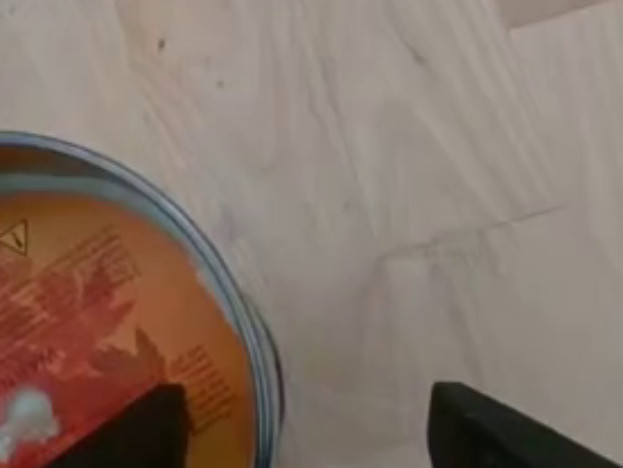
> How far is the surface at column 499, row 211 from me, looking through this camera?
Around 0.18 m.
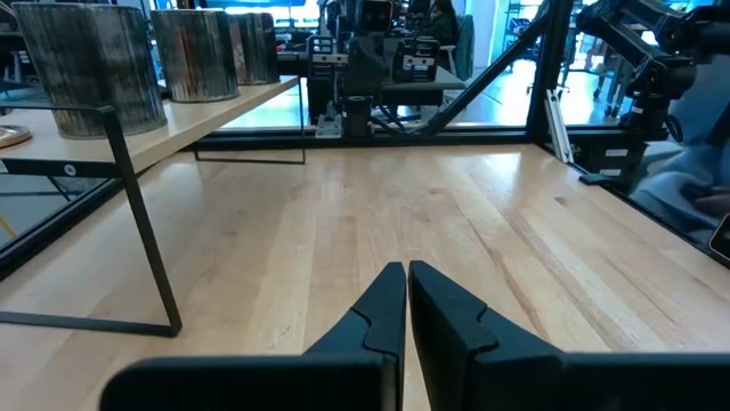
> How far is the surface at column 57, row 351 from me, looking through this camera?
Around 0.28 m.
